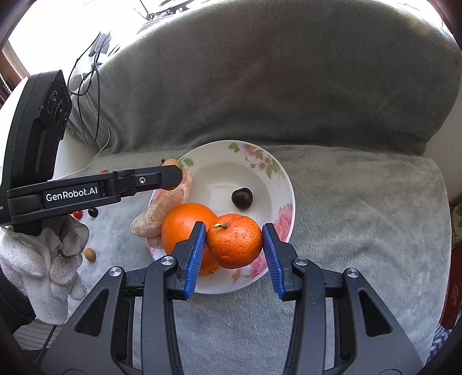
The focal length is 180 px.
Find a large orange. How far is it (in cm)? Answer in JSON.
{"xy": [234, 238], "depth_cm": 10.5}
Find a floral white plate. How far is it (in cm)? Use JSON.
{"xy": [223, 167], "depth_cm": 22.4}
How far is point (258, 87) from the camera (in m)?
0.18
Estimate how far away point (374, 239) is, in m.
0.14
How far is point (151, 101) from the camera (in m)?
0.24
